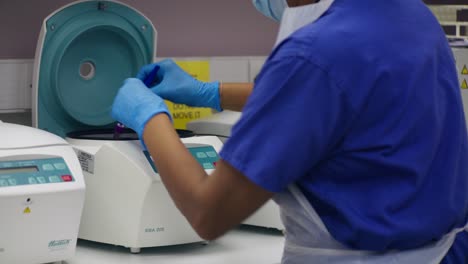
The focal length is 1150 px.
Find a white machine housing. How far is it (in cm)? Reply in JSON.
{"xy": [131, 196], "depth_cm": 225.4}
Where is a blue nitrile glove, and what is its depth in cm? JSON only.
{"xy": [182, 86], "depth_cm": 233.7}
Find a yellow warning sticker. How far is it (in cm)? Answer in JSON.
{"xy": [183, 109], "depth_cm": 277.1}
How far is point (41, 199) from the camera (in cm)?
208.2
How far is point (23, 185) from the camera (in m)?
2.074
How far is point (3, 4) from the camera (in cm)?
254.2
